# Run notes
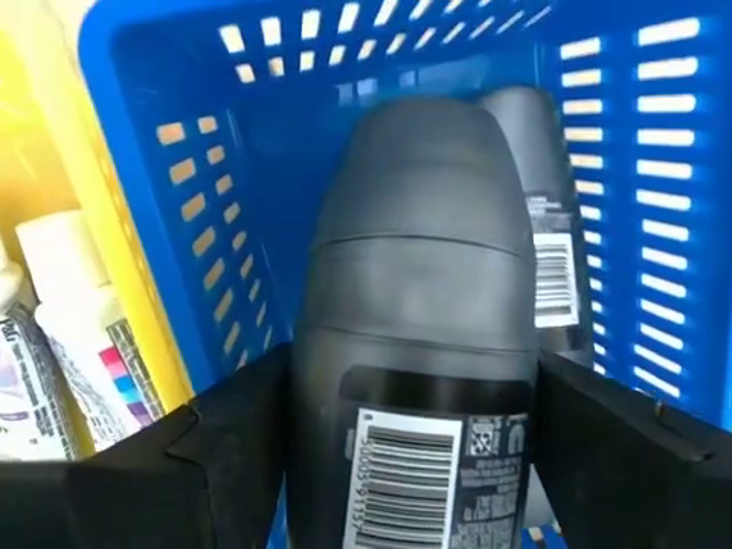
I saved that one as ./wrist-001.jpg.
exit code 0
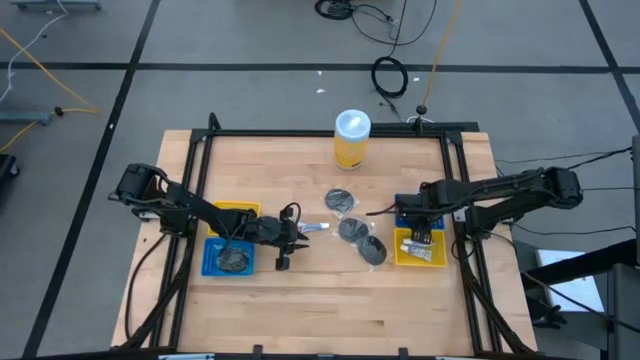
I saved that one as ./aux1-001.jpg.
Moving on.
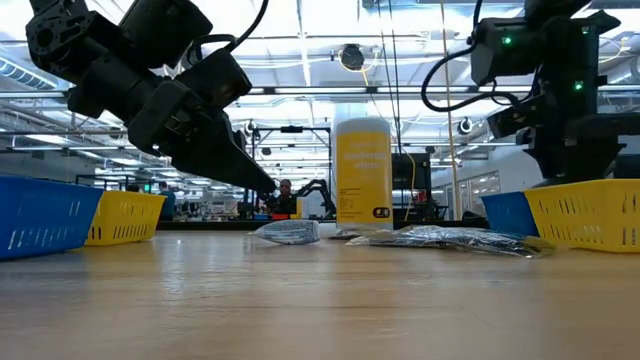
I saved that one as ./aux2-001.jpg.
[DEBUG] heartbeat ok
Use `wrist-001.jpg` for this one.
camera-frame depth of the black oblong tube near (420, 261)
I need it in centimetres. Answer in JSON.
{"estimate_cm": 7.9}
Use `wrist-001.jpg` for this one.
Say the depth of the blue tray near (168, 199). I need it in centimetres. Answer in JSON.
{"estimate_cm": 8.9}
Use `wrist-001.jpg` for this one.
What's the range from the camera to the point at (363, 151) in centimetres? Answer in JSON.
{"estimate_cm": 9.3}
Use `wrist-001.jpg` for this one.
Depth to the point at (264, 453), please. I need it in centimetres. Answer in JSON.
{"estimate_cm": 8.1}
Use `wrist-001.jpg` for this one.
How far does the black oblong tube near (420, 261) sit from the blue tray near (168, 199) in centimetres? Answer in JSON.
{"estimate_cm": 4.7}
